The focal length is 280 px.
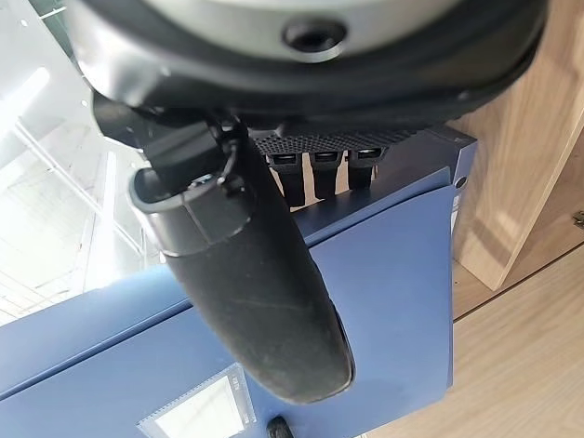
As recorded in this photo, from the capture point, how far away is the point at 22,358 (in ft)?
0.40

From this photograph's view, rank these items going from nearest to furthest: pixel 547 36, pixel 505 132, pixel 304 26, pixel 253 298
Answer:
pixel 304 26, pixel 253 298, pixel 547 36, pixel 505 132

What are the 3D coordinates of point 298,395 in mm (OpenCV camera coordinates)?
(2, 59, 91)

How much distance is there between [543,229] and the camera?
0.61 m

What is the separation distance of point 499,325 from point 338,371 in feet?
2.01

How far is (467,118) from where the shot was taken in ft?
1.56

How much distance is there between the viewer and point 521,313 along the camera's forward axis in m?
0.54

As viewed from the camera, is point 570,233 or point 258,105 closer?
point 258,105

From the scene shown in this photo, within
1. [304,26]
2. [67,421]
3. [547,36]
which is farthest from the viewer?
[547,36]

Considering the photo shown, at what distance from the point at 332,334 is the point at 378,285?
80mm

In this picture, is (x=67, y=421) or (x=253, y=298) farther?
(x=67, y=421)

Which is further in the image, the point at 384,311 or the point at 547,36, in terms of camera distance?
the point at 547,36

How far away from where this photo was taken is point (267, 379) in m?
0.09

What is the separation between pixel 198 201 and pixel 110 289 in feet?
0.38

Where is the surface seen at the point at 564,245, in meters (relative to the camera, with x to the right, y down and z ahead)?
(0.576, 0.058, 0.590)

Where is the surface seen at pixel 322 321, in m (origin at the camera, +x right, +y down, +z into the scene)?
(0.009, 0.030, 0.082)

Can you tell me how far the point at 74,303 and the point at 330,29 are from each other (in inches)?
6.58

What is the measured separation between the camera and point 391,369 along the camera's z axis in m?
0.23

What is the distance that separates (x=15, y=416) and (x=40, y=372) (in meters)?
0.03

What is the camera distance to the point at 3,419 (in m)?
0.12

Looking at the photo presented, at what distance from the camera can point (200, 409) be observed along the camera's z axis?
0.18 meters

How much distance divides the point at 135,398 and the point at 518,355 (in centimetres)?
64.2

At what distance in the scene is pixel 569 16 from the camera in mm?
293
